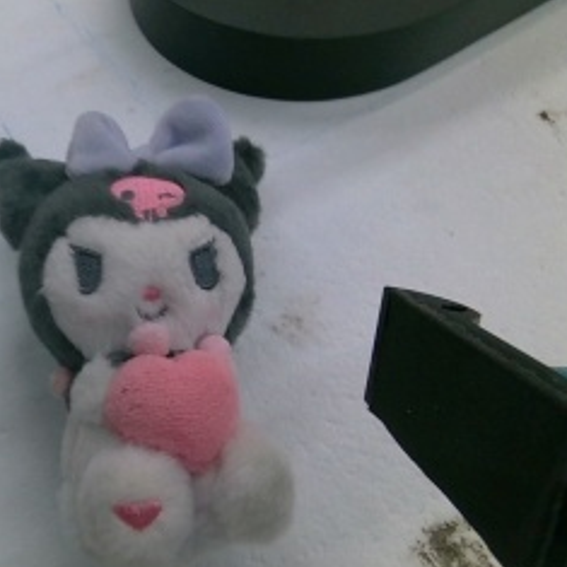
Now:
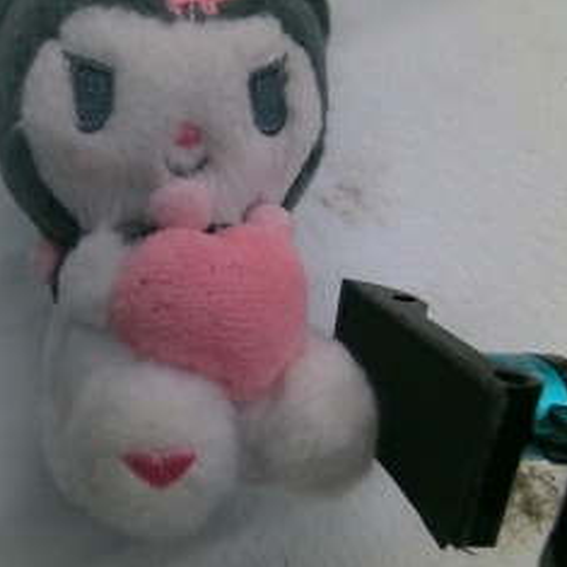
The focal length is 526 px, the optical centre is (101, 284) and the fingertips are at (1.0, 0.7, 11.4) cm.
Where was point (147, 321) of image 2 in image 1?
[126, 417]
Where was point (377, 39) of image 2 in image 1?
[304, 207]
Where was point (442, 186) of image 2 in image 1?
[364, 313]
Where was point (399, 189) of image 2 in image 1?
[331, 316]
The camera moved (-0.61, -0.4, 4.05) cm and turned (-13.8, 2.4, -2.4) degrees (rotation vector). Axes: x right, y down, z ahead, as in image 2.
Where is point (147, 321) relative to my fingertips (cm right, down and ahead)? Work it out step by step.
Match in image 1: (126, 417)
Lens distortion: small
Without the rotation = (126, 417) rotated by (13.8, -2.4, 2.4) degrees = (101, 288)
Shift in x = 101 − 147 = -46 px
Pixels from centre = 101 − 101 = 0 px
Depth = (focal length × move right − pixels from centre × move ahead) / shift = (526 × (-0.61) − 0 × 4.05) / (-46) = (-320.86 − 0) / (-46) = -320.86 / (-46) = 7.0 cm
Right of the camera = (x − centre x) × depth / focal length = (147 − 101) × 7.0 / 526 = 0.6 cm
Down from the camera = (y − centre y) × depth / focal length = (321 − 284) × 7.0 / 526 = 0.5 cm
From the fingertips = (right, down, depth) − fingertips = (0.6, 0.5, 7.0) − (1.0, 0.7, 11.4) = (-0.4, -0.2, -4.4) cm
Between the fingers? maybe
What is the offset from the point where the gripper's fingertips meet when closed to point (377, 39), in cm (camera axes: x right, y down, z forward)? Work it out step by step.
Match in image 1: (304, 207)
Lens distortion: small
Without the rotation = (304, 207) rotated by (13.8, -2.4, 2.4) degrees = (297, 81)
Shift in x = 297 − 377 = -80 px
Pixels from centre = 297 − 101 = 196 px
Depth = (focal length × move right − pixels from centre × move ahead) / shift = (526 × (-0.61) − 196 × 4.05) / (-80) = (-320.86 − 793.8) / (-80) = -1114.66 / (-80) = 13.9 cm
Right of the camera = (x − centre x) × depth / focal length = (377 − 101) × 13.9 / 526 = 7.3 cm
Down from the camera = (y − centre y) × depth / focal length = (39 − 284) × 13.9 / 526 = -6.5 cm
From the fingertips = (right, down, depth) − fingertips = (7.3, -6.5, 13.9) − (1.0, 0.7, 11.4) = (6.3, -7.2, 2.5) cm
Between the fingers? no
